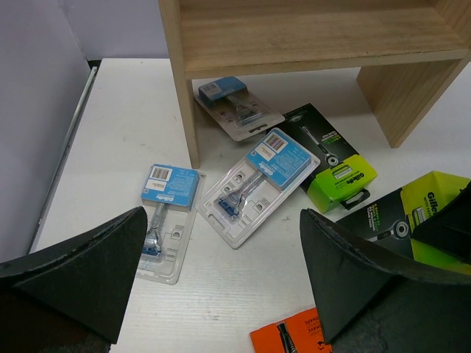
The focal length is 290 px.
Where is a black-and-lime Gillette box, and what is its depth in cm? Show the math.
Pixel: (337, 183)
Endpoints: (287, 113), (357, 204)
Size in the image = √((357 - 287)² + (204 - 113)²) = 115 px
Actual size ≈ 19.8 cm
Distance = focal length · actual size / size in the image = 290 · 19.8 / 115 = 49.9 cm
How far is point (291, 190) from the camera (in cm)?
45.4
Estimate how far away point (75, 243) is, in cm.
9.5
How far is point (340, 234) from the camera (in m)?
0.10
